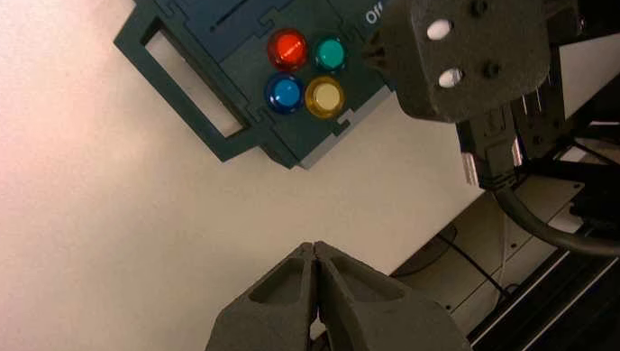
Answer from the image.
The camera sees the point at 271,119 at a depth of 312 mm.
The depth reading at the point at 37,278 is 355 mm.
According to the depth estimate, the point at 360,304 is 87 mm from the camera.
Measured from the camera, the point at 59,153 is 347 mm away.
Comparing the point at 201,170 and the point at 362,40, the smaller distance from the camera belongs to the point at 362,40.
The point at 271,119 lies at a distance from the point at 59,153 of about 204 mm.
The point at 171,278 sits 393 mm from the camera.
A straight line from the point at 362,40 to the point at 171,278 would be 294 mm long.
